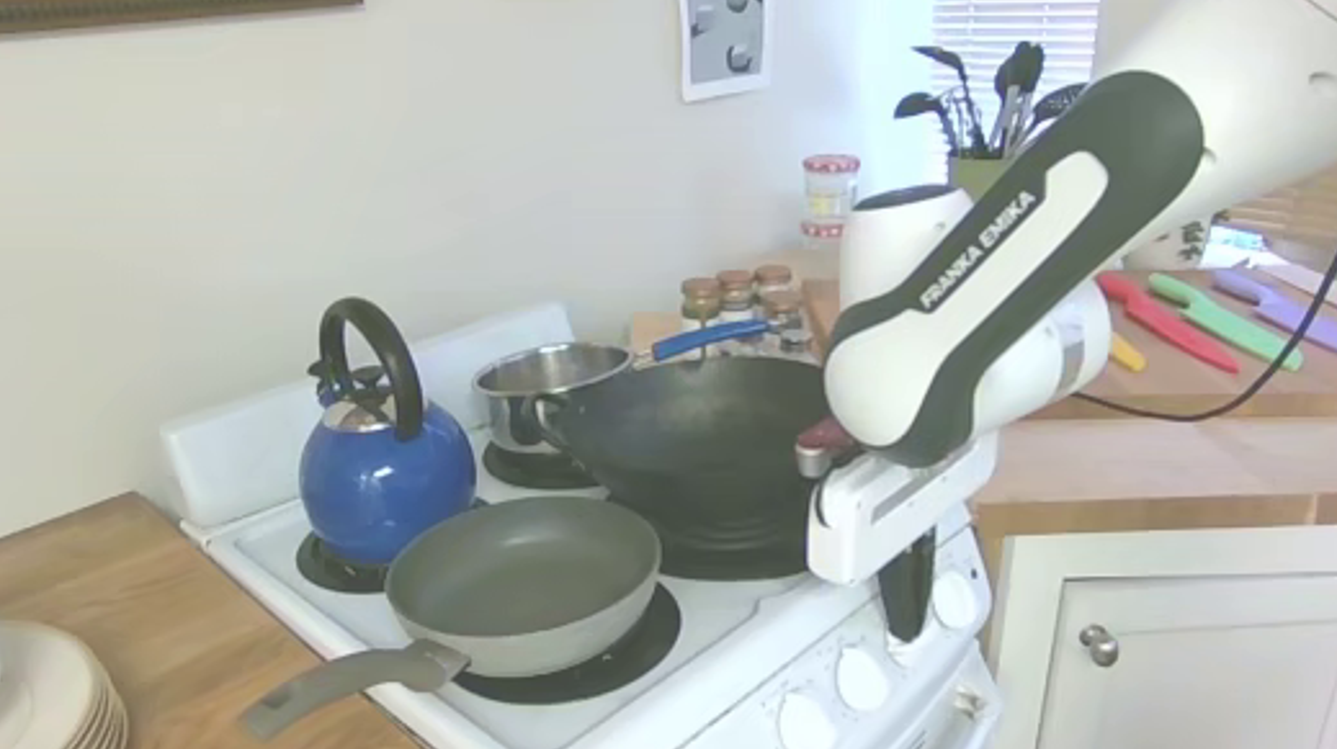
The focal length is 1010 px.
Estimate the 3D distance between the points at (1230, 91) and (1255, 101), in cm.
1.0
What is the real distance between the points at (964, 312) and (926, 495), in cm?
25.9
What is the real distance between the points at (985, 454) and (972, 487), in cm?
2.8
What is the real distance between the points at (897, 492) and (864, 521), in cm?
4.3
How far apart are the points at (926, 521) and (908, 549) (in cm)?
2.5
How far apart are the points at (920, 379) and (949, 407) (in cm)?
2.1
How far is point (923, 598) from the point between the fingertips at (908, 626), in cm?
3.1
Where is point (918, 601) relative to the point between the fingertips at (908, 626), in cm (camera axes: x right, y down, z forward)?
0.1, -2.5, -2.1
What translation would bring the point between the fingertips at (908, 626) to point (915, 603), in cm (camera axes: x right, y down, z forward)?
-0.2, -2.3, -2.3
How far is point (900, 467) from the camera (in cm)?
69.8
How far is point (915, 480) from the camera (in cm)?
72.1
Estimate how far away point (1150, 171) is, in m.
0.42
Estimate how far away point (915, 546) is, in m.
0.75
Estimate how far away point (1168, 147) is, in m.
0.42
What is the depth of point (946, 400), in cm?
53.0
